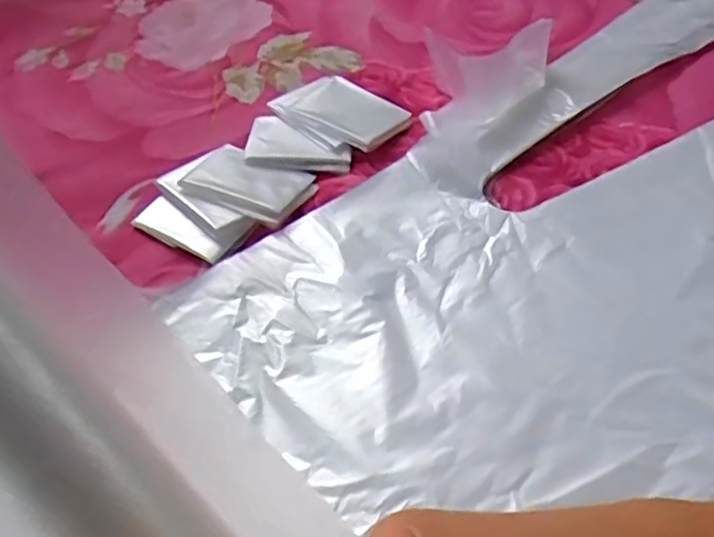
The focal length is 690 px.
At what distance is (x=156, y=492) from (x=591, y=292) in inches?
13.78

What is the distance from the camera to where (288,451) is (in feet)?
1.30

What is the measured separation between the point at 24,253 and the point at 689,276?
0.41 meters

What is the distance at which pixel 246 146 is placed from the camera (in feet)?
1.80

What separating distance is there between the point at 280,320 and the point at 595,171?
0.27 metres

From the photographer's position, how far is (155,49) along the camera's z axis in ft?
2.14

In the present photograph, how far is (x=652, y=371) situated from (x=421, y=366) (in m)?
0.14

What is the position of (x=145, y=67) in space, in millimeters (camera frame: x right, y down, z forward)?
(-195, -185, 632)

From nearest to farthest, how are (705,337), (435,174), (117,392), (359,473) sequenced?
(117,392) < (359,473) < (705,337) < (435,174)

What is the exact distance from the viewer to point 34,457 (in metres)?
0.15

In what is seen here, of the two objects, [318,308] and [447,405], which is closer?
[447,405]

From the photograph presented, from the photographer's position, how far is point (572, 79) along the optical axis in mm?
581

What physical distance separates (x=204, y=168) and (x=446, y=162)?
18.1 centimetres

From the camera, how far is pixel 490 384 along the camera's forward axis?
0.42m

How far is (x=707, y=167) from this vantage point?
0.51m

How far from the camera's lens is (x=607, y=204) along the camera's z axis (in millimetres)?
489

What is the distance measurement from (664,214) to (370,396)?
0.25m

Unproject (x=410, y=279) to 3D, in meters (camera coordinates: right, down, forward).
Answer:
(0.036, 0.007, 0.467)

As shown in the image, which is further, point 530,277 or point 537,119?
point 537,119

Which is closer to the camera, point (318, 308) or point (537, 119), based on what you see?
point (318, 308)

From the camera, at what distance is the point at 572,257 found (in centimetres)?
46.9

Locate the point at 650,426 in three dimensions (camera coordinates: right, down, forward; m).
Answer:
(0.168, 0.091, 0.395)

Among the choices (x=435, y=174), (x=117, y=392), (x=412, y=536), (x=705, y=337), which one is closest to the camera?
(x=117, y=392)
